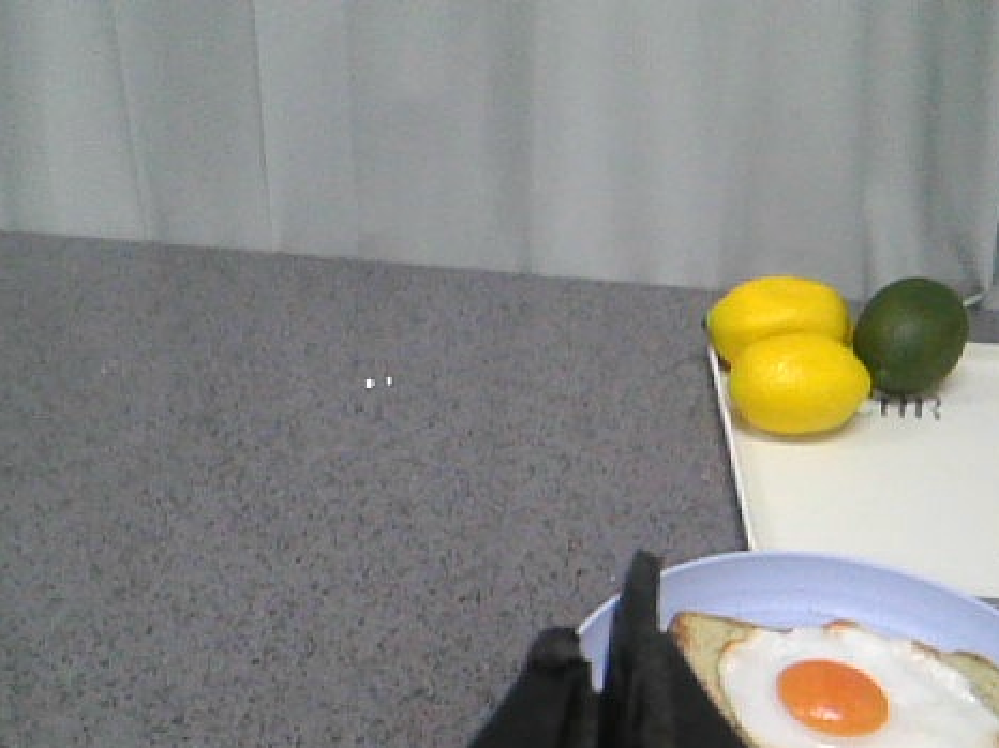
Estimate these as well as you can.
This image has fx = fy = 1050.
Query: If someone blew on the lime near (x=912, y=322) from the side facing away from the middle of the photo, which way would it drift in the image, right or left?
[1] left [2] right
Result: [1]
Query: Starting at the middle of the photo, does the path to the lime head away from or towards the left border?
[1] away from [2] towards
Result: [1]
